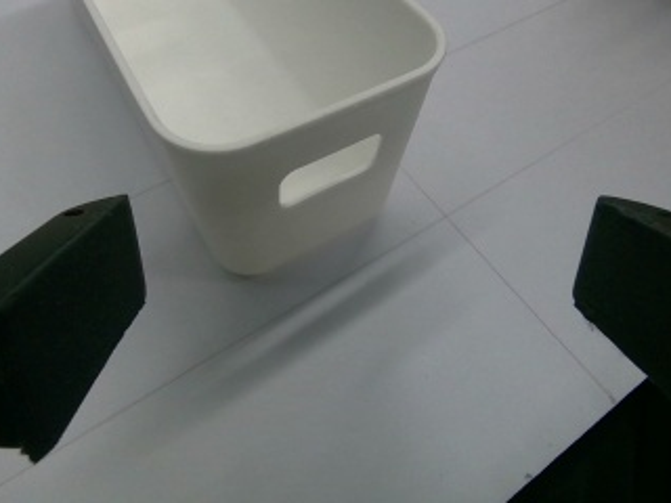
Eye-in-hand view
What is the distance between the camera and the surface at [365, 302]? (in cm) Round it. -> 20 centimetres
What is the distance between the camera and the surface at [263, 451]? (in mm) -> 171 millimetres
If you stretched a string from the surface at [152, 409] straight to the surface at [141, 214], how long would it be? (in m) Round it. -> 0.09 metres
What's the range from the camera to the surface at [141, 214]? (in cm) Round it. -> 22 centimetres
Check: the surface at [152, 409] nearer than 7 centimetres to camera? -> no
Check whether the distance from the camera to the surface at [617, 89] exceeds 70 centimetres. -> no
